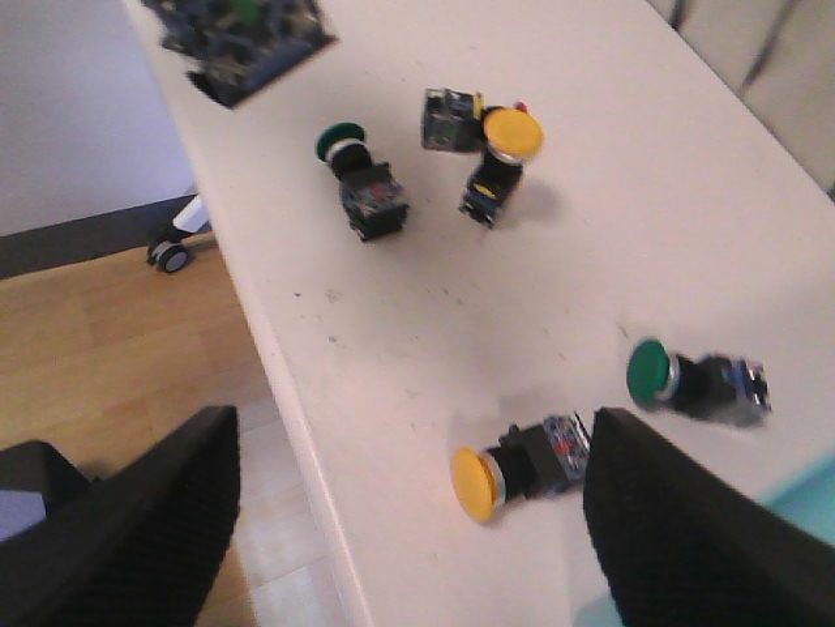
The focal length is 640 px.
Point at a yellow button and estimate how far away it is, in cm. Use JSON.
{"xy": [514, 131], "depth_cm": 42.9}
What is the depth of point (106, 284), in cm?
114.7
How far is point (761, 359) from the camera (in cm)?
44.9
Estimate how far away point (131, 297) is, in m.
1.143
